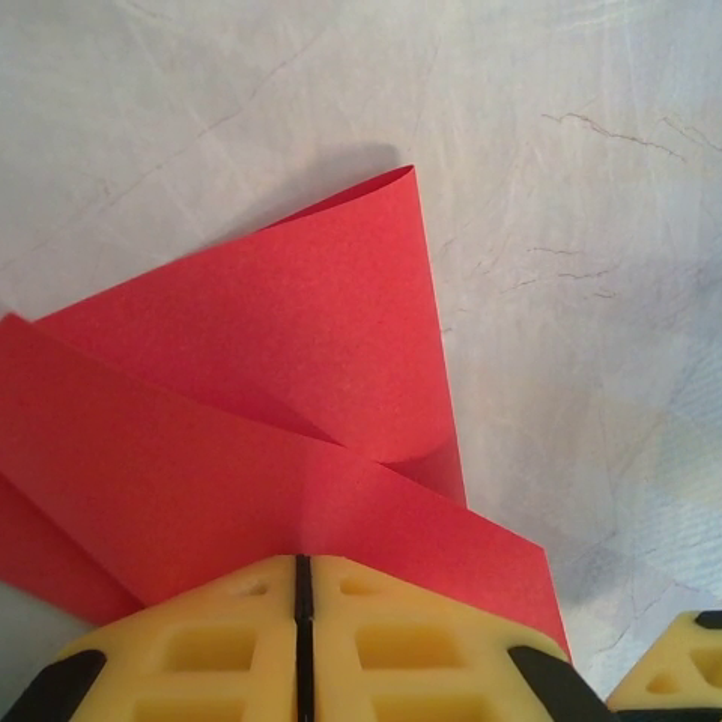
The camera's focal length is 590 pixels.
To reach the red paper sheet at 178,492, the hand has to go left.
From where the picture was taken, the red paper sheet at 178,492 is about 74 mm away.
